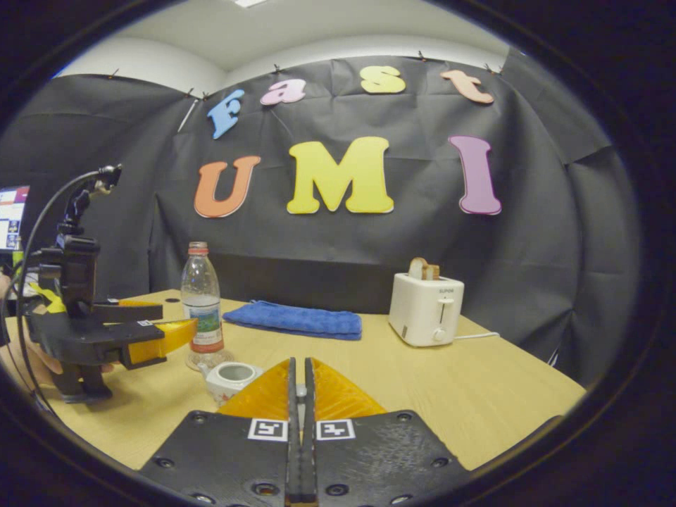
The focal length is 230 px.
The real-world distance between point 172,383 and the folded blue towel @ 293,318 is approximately 36.1 cm.
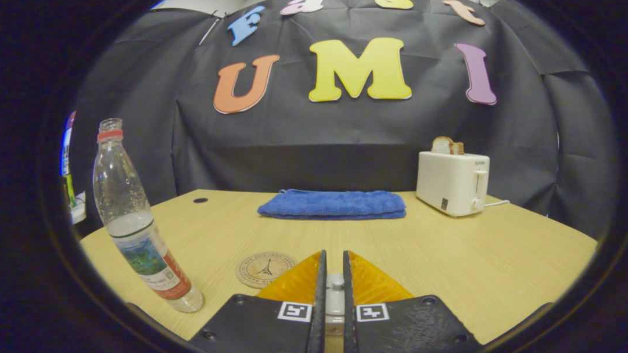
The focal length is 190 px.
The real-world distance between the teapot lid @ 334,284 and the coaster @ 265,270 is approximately 16.8 cm.
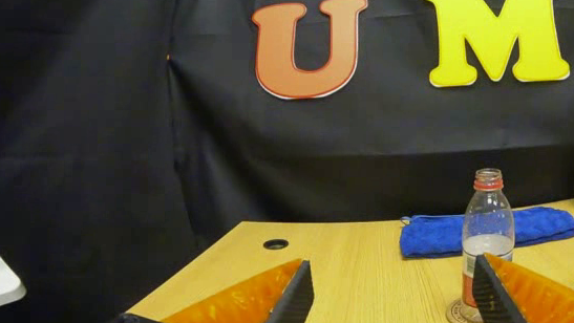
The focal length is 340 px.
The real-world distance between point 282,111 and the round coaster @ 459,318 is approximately 61.3 cm.
